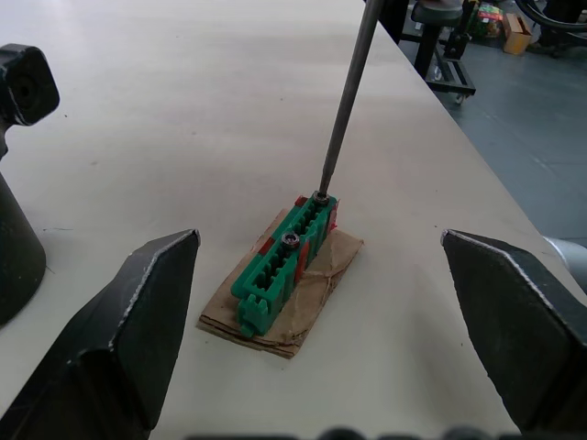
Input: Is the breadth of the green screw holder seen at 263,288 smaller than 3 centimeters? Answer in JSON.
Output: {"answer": true}
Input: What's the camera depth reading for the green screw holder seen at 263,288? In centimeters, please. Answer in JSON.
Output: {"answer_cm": 9.1}
